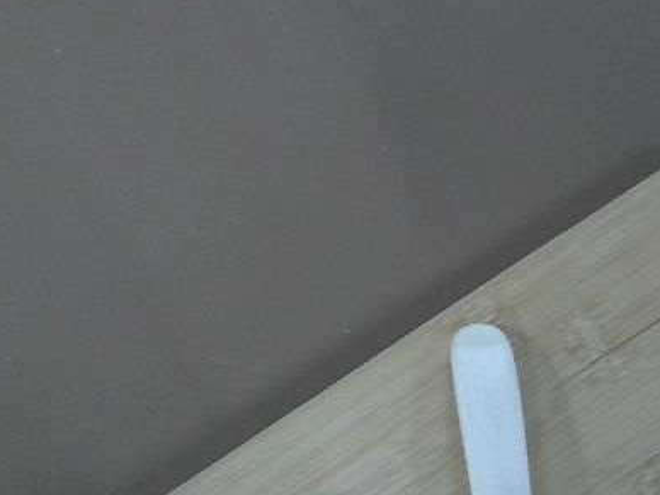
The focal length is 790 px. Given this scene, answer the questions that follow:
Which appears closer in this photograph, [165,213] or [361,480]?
[361,480]

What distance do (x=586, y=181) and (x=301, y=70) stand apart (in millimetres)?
94

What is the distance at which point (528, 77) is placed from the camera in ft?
0.78

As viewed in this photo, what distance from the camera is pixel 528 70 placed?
23.7 cm

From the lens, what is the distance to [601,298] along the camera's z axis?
8.62 inches

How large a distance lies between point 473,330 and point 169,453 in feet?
0.33

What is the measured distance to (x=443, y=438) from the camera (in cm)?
22.3

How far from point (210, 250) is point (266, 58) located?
6.2cm

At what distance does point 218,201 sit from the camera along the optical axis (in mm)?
246

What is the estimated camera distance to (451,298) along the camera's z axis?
23.8cm

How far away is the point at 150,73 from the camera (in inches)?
9.82

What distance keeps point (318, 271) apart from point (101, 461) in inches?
3.42

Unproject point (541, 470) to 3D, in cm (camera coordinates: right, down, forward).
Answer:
(5.9, 6.2, 22.0)

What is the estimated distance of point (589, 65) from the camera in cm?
23.5

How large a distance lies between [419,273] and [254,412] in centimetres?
6.5

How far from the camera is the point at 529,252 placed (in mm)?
236

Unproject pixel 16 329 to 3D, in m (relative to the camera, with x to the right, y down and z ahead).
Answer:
(-0.096, 0.025, 0.252)

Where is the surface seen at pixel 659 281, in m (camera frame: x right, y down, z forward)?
(0.093, 0.010, 0.217)

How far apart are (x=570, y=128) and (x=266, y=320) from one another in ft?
0.36

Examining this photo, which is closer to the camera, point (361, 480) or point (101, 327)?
point (361, 480)
